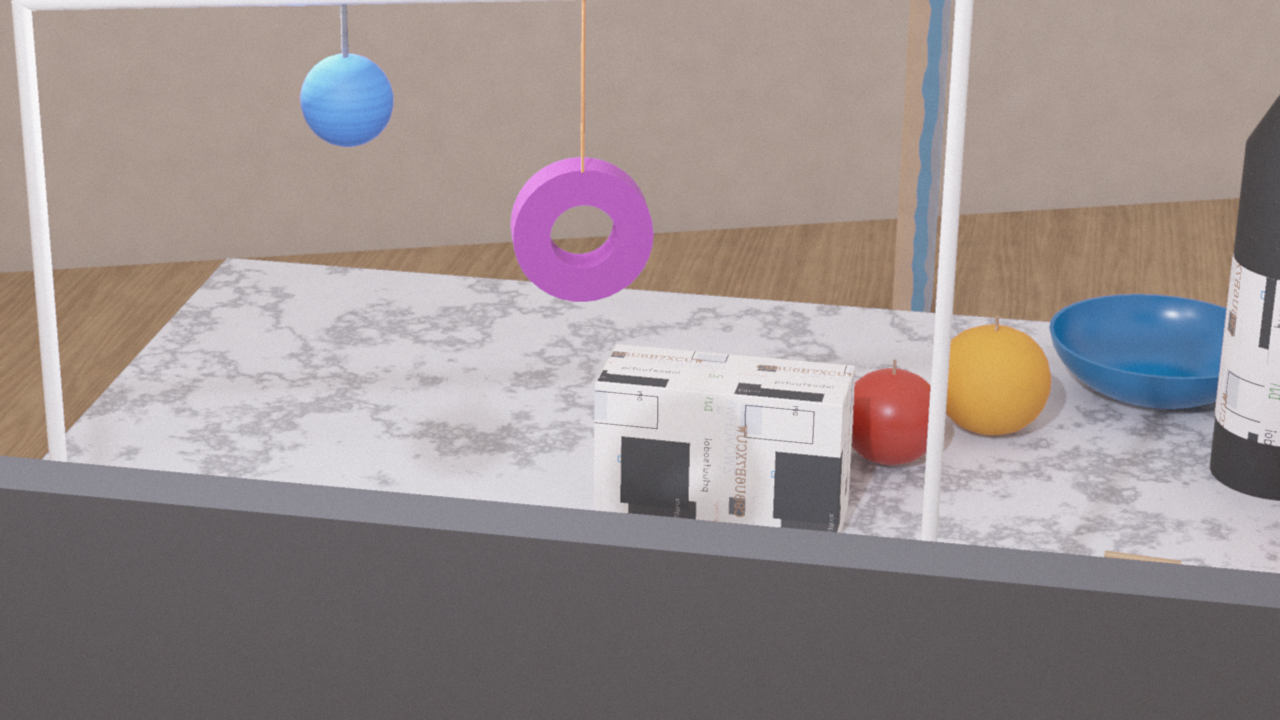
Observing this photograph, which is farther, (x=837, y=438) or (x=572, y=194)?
(x=837, y=438)

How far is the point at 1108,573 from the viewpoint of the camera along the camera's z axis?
681 mm

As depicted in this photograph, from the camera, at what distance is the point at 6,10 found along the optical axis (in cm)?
435.5

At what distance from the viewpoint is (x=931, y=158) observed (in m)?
4.273

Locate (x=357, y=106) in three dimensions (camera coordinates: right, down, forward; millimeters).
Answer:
(-129, -115, 1167)

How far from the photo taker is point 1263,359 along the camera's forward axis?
167.6 cm

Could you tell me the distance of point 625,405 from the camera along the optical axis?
1621 mm

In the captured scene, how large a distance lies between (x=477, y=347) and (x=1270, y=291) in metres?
0.597

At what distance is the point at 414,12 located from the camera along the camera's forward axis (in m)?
4.507

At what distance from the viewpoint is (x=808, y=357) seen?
6.304ft

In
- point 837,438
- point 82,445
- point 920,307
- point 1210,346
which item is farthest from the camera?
point 920,307

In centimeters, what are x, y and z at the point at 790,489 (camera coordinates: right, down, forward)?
(9.5, 8.2, 162.0)

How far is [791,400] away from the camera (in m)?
1.597

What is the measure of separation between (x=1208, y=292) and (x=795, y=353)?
9.026ft

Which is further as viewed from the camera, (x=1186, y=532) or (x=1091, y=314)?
(x=1091, y=314)

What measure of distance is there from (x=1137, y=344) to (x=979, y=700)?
1.270 meters

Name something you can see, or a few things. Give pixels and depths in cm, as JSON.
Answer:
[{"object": "ball", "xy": [347, 100], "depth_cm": 116.5}, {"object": "box", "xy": [723, 438], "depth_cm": 161.6}]

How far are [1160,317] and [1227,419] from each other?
0.753 feet
